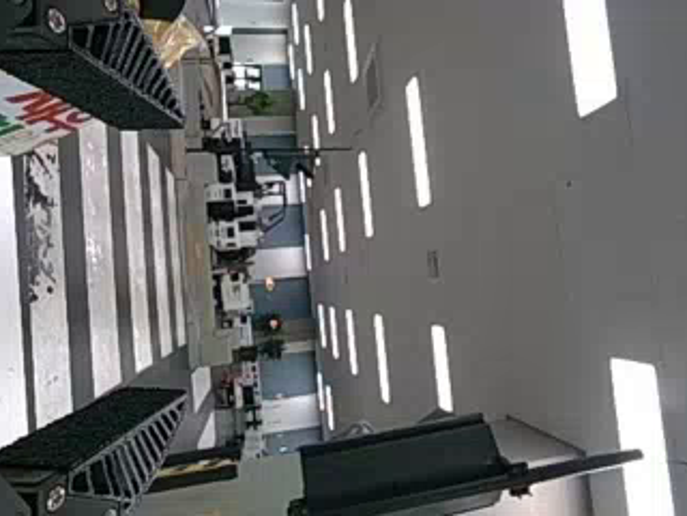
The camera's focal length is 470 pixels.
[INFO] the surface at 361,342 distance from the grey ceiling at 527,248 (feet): 19
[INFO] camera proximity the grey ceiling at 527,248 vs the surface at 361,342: grey ceiling at 527,248
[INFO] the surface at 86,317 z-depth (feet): 10
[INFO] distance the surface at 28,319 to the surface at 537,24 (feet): 10
